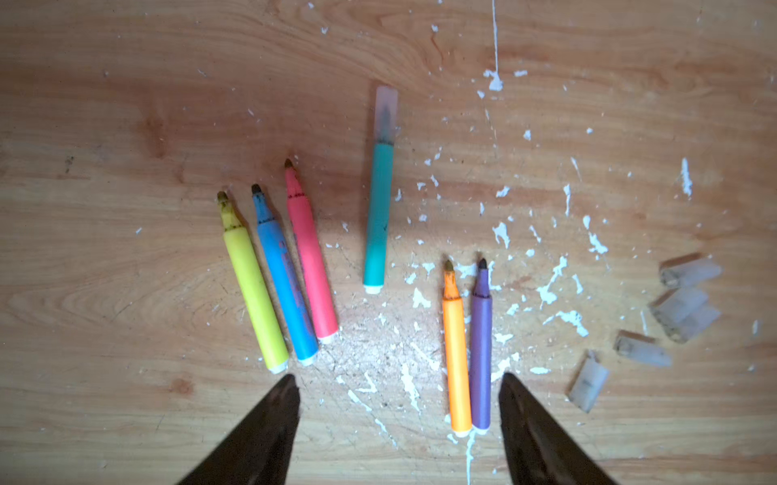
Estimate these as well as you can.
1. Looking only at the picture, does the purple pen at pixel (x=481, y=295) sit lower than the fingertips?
No
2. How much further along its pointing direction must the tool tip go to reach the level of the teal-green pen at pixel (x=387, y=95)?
About 6.1 in
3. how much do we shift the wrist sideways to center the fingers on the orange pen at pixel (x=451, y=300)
Right 1.7 in
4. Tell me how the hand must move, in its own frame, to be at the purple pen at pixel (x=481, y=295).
Right 2.6 in; down 1.6 in; forward 3.9 in
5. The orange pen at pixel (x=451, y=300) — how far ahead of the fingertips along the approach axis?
About 3.7 in
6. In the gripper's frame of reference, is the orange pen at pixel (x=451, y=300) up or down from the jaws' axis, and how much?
Down 1.6 in
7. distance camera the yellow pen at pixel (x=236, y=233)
About 7.2 in
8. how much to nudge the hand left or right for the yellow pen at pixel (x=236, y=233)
Left 4.1 in
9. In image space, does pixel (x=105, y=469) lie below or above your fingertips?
Below
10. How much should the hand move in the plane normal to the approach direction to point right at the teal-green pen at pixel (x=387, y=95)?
Left 0.1 in; up 3.3 in
